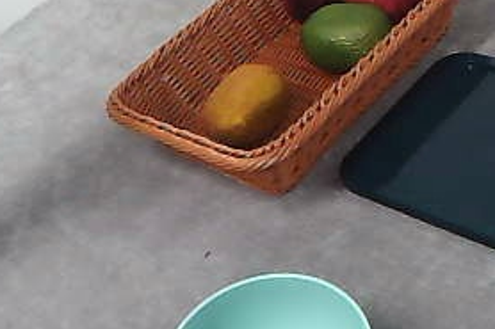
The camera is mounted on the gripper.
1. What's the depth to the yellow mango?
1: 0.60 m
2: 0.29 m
1
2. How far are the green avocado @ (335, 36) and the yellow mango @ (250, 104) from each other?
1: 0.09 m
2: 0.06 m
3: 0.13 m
1
